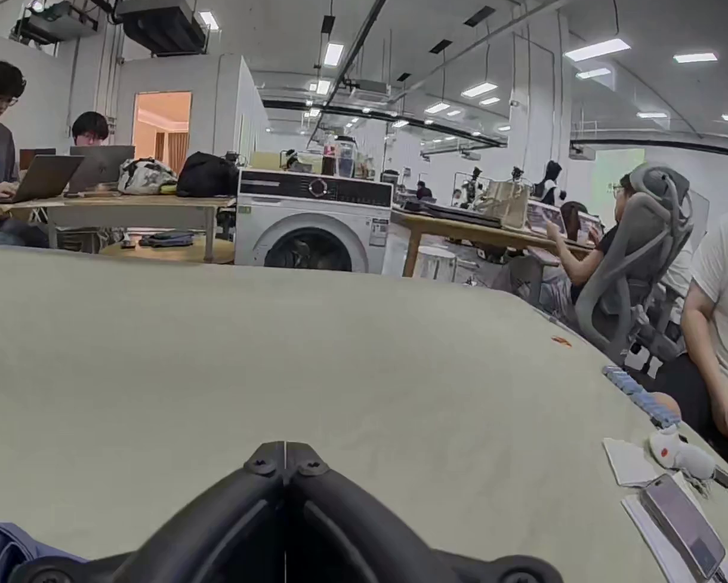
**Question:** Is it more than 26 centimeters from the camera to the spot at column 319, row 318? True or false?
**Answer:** true

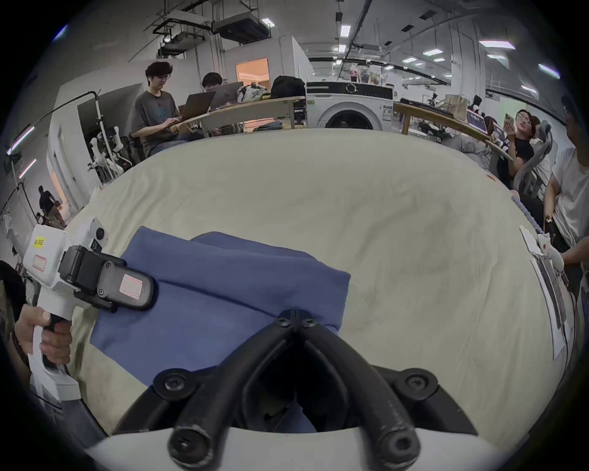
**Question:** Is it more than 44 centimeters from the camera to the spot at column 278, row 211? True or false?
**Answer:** false

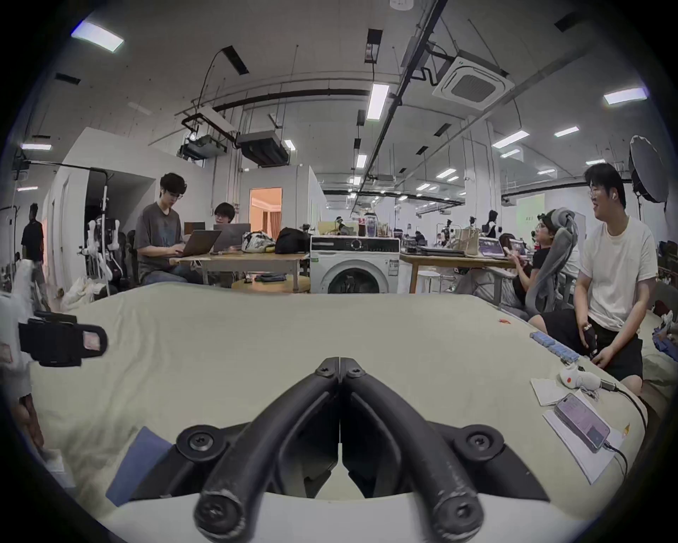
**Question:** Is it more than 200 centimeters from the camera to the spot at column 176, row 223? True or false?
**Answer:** false

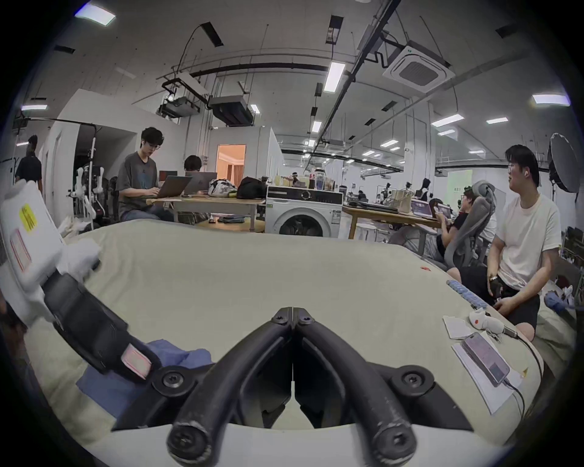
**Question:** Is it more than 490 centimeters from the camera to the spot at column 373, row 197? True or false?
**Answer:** true

